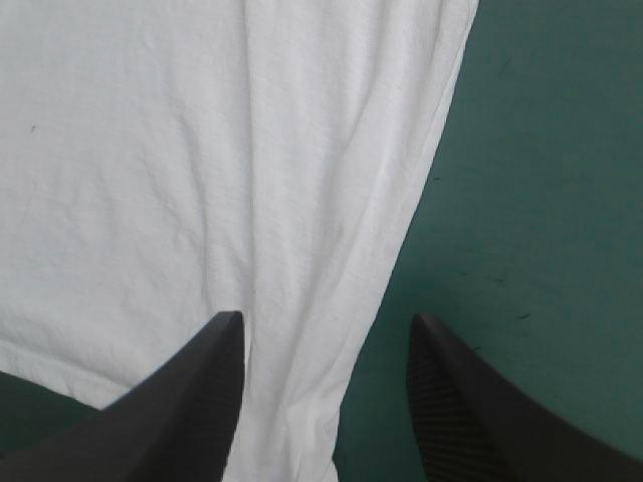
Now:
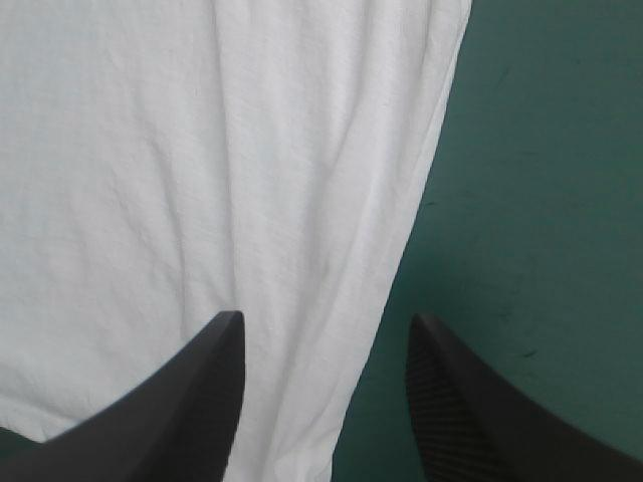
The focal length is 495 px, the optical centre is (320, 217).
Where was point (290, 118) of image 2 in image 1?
[310, 98]
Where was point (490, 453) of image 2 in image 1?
on the gripper
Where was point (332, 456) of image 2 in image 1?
[339, 407]
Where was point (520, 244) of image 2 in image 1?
[518, 215]
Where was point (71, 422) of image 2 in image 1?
[93, 375]
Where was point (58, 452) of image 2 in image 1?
on the gripper
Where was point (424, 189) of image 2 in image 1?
[431, 164]
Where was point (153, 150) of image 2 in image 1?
[181, 124]
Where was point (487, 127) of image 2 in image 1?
[490, 109]
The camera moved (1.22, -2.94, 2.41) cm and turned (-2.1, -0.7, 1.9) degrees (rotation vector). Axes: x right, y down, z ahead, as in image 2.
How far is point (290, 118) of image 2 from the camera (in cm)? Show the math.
Match in image 1: (310, 98)
Lens distortion: small
Without the rotation = (310, 98) rotated by (2.1, 0.7, -1.9) degrees = (312, 79)
Parallax in y = 79 - 118 = -39 px
Pixels from centre = 79 - 217 = -138 px
Depth = (focal length * move down - pixels from centre * move ahead) / parallax = (495 * (-2.94) - (-138) * 2.41) / (-39) = (-1455.3 - (-332.58)) / (-39) = -1122.72 / (-39) = 28.8 cm
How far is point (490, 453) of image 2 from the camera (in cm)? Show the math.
Match in image 1: it moves with the camera, so can't triangulate
Depth by eye: about 6.8 cm
